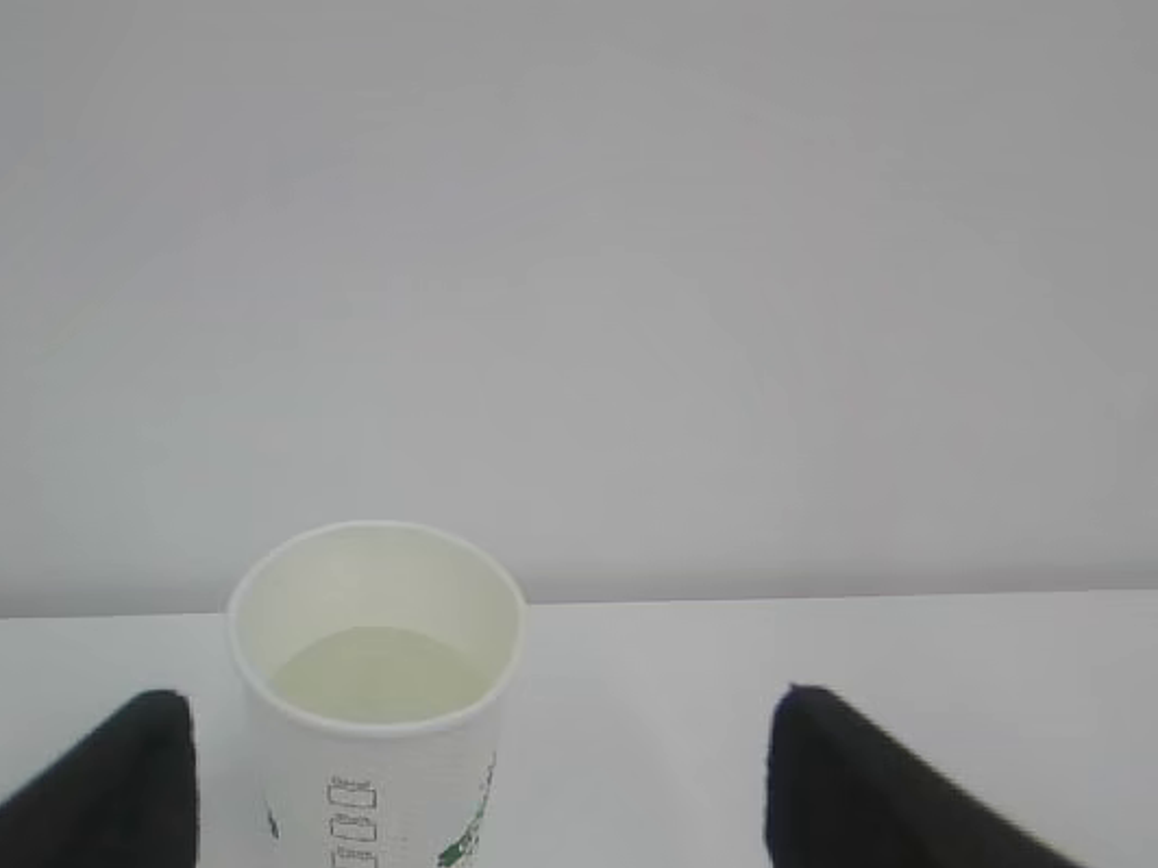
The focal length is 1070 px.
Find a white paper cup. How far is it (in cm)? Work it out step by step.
Location: (371, 806)
Opposite edges: (249, 723), (490, 775)
Size in the image = √((490 - 249)² + (775 - 723)²) = 247 px
Actual size ≈ 6.4 cm
Depth = focal length × actual size / size in the image = 1070 × 6.4 / 247 = 27.7 cm
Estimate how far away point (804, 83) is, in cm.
37.8
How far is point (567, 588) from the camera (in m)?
0.507
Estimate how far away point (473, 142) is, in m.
0.378
